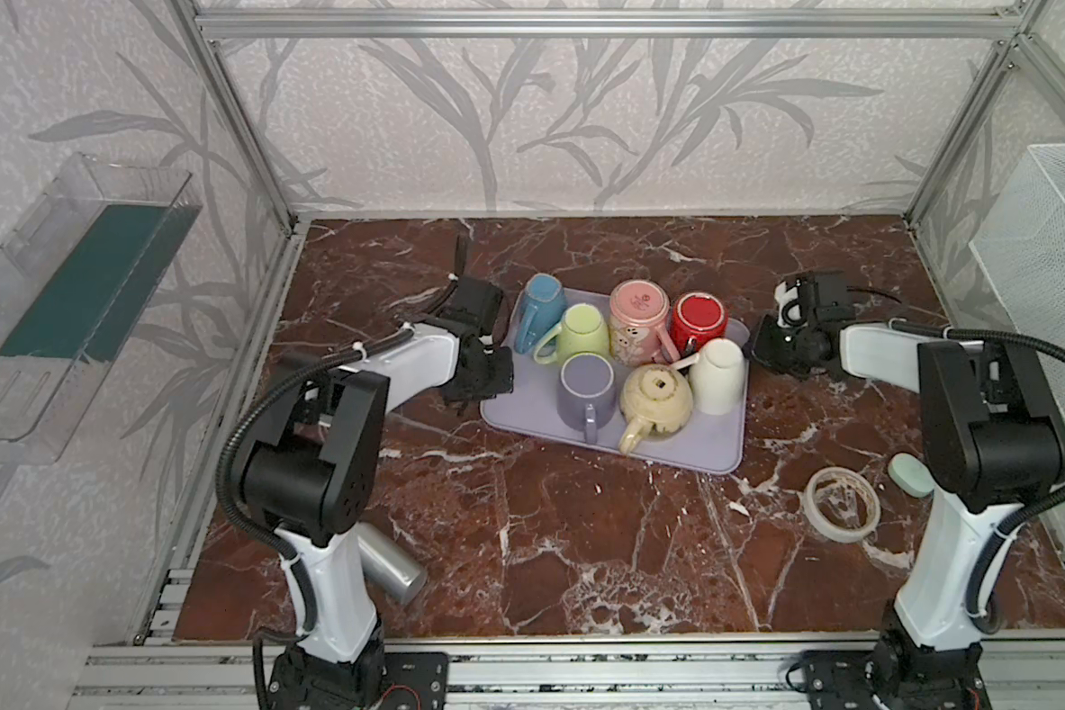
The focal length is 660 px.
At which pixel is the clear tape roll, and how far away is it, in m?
(841, 505), 0.894 m
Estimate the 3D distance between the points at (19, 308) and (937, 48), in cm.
125.2
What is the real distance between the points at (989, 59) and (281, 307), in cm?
120.6
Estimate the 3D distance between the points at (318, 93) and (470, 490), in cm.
67.5
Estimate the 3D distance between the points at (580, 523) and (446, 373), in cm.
31.7
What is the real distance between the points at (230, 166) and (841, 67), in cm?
101.0
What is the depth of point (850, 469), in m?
0.899
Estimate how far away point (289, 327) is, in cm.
108.7
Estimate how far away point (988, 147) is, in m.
1.090
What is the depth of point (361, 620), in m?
0.641
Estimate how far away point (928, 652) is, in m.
0.641
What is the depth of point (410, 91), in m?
1.078
